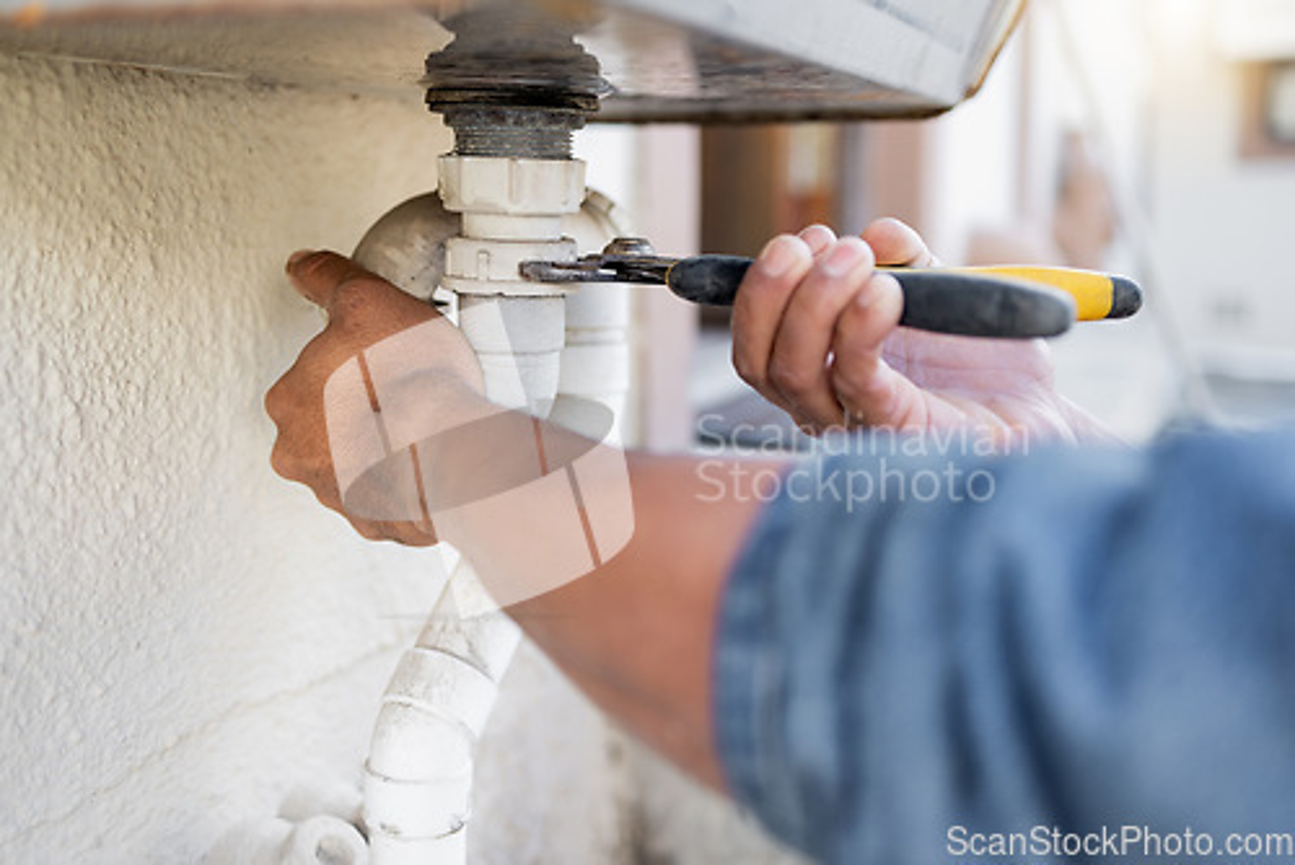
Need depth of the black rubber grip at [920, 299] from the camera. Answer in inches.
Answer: Depth: 23.6 inches.
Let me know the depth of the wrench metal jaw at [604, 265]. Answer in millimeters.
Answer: Roughly 688 millimeters from the viewpoint.
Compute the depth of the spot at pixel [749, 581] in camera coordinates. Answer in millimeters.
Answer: Depth: 490 millimeters.
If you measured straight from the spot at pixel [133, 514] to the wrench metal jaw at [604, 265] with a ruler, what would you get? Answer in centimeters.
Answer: Around 20.5 centimeters.
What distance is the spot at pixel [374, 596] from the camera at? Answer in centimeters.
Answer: It's about 90.9 centimeters away.
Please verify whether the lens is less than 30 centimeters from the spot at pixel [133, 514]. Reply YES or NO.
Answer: NO
